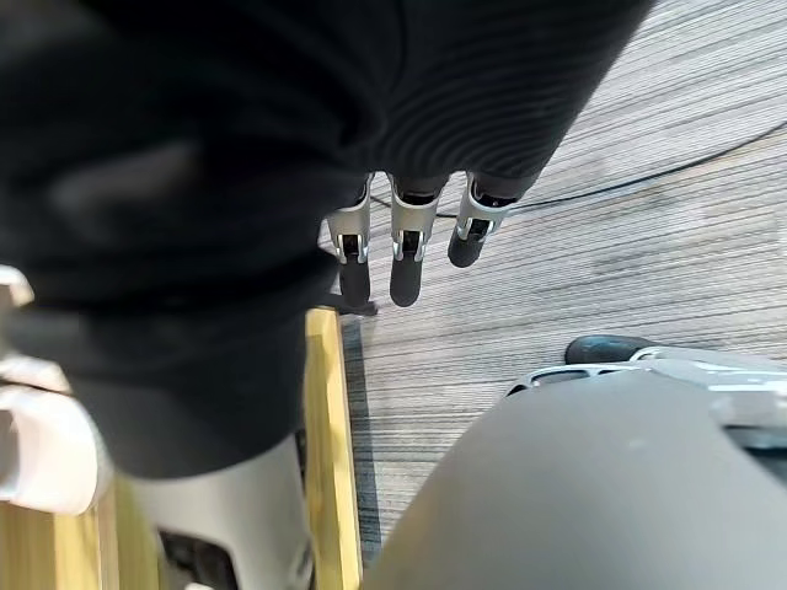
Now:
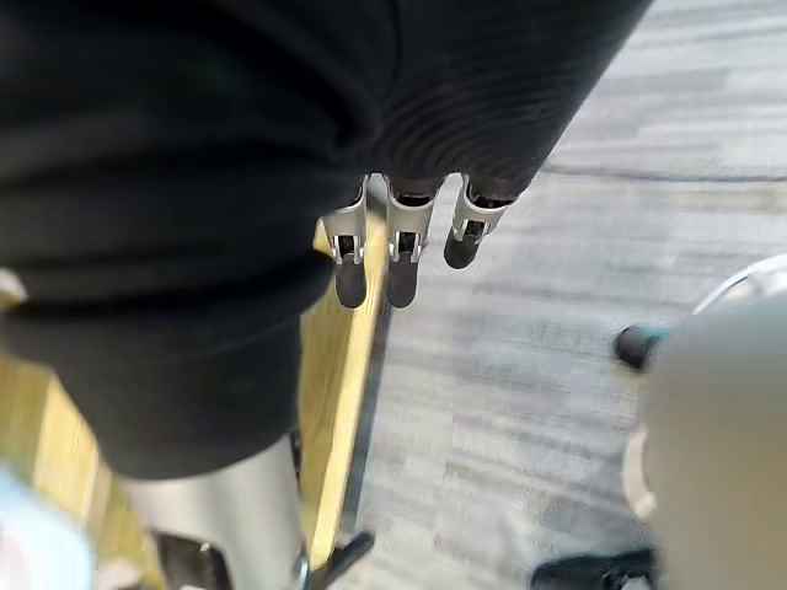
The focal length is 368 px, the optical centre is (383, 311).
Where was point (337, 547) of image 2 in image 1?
out of view
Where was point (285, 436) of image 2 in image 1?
on the gripper
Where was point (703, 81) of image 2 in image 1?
hidden
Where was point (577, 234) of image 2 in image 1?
[502, 269]
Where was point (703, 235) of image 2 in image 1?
[608, 243]
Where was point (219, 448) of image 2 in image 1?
on the gripper
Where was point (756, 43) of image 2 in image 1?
hidden
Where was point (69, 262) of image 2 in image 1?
on the gripper
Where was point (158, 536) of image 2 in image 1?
on the gripper
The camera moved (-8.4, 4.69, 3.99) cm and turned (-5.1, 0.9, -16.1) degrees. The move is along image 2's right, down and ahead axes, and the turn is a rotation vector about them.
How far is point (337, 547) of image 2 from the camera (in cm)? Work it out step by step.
In image 1: out of view, so can't triangulate
Depth by eye ≈ 57.2 cm
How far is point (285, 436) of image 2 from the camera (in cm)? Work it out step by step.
In image 1: it moves with the camera, so can't triangulate
Depth by eye ≈ 6.5 cm
